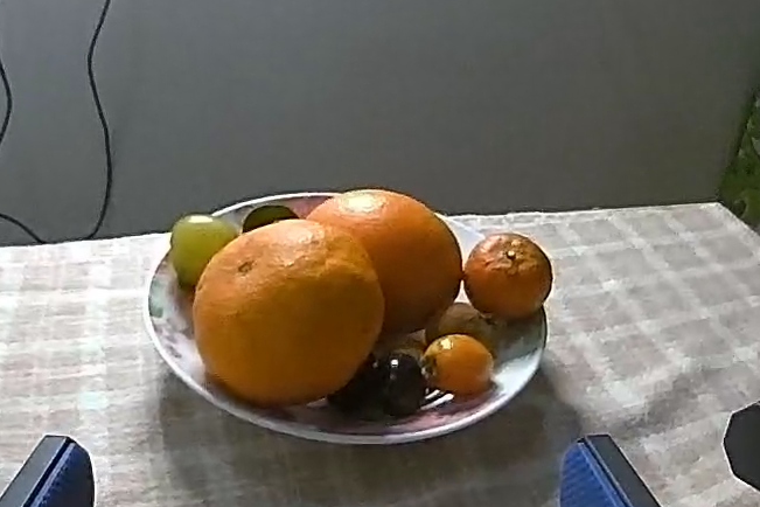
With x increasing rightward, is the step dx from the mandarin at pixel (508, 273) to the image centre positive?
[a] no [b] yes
a
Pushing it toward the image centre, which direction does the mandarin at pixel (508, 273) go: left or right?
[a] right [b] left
b
